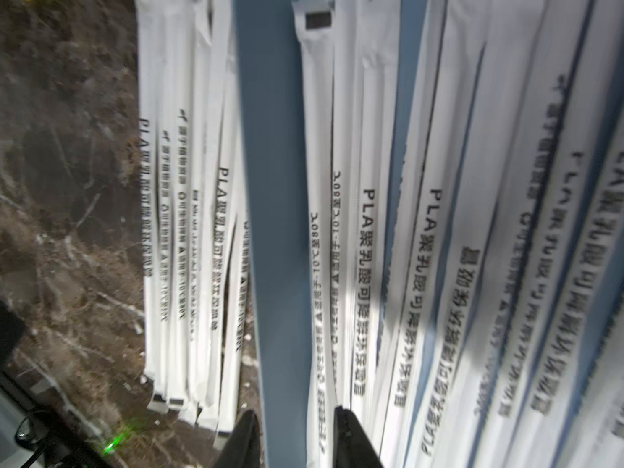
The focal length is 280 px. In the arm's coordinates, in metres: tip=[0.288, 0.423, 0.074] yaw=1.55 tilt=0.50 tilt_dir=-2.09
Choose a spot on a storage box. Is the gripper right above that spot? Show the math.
Storage box: at (274, 217)
Going straight down, the gripper lands at: (333, 355)
Gap right in the image ≈ -0.019 m
Gap up in the image ≈ 0.061 m
Image right, in the arm's axes = (cos(yaw), sin(yaw)) = (cos(1.55), sin(1.55)) = (0.021, 1.000)
Image up, in the arm's axes = (-sin(yaw), cos(yaw)) = (-1.000, 0.021)
Move = gap right × image right + gap up × image up = -0.019 × (0.021, 1.000) + 0.061 × (-1.000, 0.021) = (-0.061, -0.018) m
New position = tip + move = (0.288, 0.423) + (-0.061, -0.018) = (0.227, 0.405) m
Distance to move = √((-0.061)² + (-0.018)²) = 0.064 m
Lined up (within 0.02 m)? 0.064 ≥ 0.02, so no
